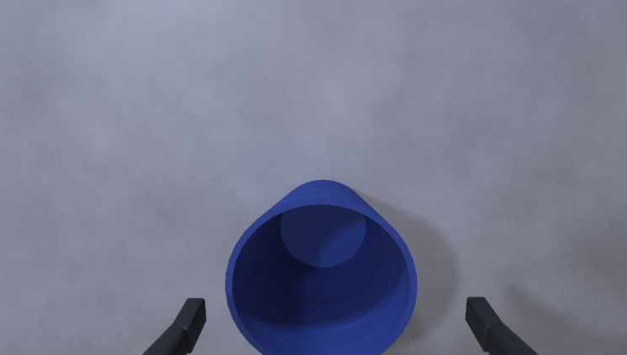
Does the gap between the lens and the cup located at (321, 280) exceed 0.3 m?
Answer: No.
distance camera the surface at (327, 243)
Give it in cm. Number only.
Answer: 25.9
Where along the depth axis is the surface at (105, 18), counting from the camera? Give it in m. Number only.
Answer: 0.236
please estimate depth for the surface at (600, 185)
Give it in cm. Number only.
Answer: 24.9
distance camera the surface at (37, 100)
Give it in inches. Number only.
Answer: 9.8
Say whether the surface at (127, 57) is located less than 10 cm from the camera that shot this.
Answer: No.
